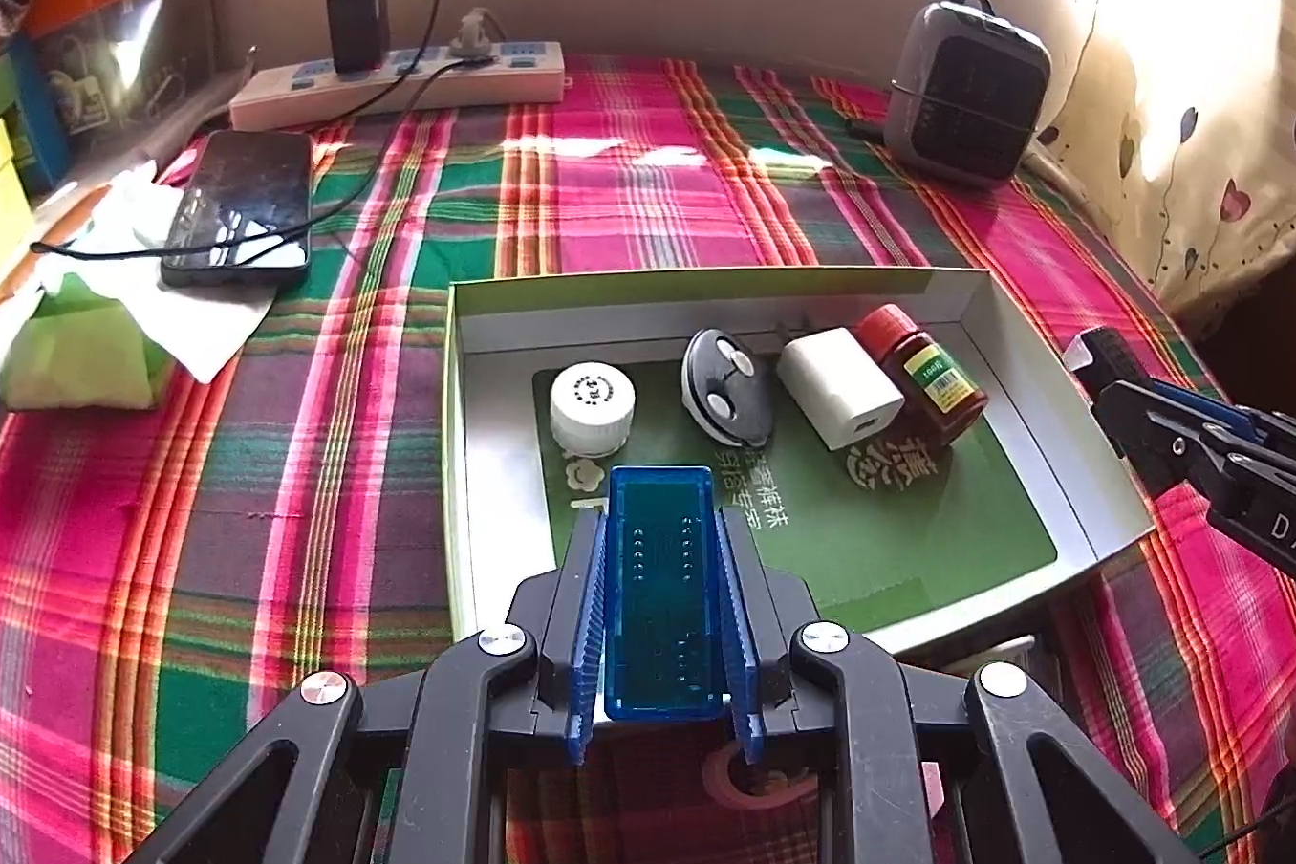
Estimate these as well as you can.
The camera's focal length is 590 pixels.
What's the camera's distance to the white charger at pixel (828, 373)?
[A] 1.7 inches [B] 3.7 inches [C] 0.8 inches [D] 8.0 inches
D
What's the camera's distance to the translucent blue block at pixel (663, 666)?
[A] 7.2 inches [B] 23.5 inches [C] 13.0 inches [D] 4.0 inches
D
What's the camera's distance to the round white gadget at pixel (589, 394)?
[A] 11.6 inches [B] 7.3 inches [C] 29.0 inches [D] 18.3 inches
B
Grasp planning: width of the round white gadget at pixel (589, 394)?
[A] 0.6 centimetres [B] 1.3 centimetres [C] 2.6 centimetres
C
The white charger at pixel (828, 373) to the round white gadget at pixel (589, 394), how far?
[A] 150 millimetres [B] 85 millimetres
B
